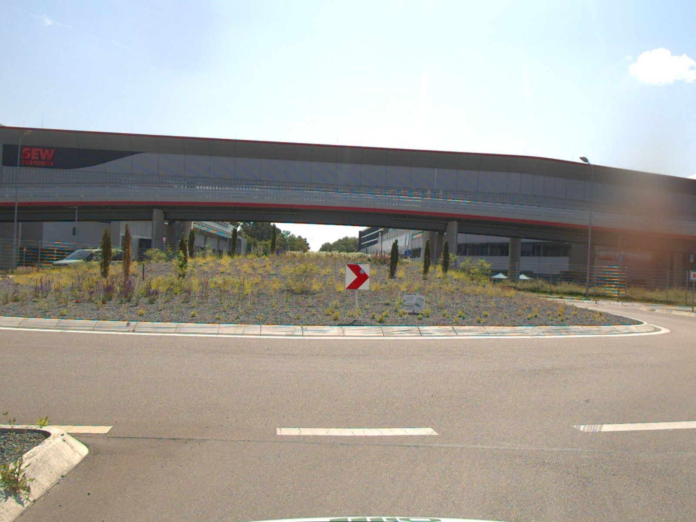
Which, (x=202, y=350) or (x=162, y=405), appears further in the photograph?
(x=202, y=350)

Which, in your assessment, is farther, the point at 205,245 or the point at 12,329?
the point at 205,245

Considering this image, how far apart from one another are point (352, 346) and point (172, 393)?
466 cm

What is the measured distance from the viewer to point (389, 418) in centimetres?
694

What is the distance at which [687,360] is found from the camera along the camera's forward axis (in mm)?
11977

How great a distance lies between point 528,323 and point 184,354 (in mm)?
8659

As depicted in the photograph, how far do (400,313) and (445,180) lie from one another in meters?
56.7

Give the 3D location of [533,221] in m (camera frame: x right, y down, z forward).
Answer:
(15.39, -3.16, 58.35)

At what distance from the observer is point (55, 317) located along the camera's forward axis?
14.2 metres

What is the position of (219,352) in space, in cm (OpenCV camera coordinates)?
(-195, 132, 1073)

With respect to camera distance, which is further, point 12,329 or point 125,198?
point 125,198

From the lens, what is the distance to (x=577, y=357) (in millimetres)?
11656

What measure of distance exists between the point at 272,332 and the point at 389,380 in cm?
463

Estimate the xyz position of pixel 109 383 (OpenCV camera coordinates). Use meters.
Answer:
(-2.75, 1.35, 8.12)

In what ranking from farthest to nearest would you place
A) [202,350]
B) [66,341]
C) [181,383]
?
[66,341], [202,350], [181,383]

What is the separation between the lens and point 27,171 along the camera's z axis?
69.3 meters

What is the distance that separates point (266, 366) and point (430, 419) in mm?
3346

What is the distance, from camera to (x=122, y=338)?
12.1 meters

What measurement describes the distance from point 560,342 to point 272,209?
48130mm

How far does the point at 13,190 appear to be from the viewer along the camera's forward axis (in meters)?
57.1

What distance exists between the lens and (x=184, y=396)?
7.53 m

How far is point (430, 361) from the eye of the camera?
10.6 m

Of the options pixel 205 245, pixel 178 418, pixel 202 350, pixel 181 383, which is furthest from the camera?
pixel 205 245
